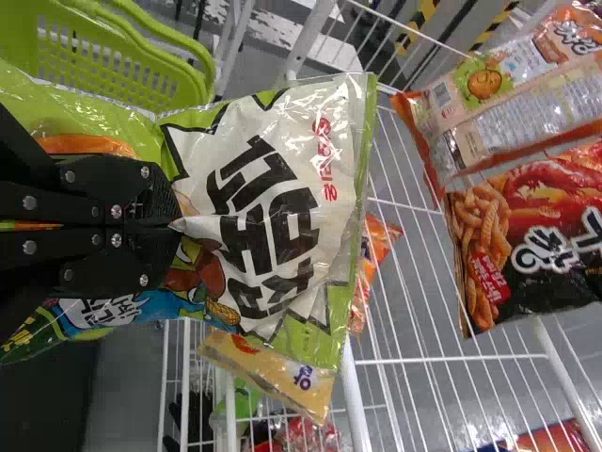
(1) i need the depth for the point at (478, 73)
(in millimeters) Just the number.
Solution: 417
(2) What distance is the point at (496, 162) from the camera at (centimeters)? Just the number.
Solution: 40.3
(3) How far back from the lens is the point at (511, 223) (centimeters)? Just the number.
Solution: 34.2
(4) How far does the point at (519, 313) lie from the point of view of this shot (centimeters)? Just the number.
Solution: 32.3
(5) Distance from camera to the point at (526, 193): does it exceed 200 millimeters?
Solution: Yes
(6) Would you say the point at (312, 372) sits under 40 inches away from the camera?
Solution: Yes
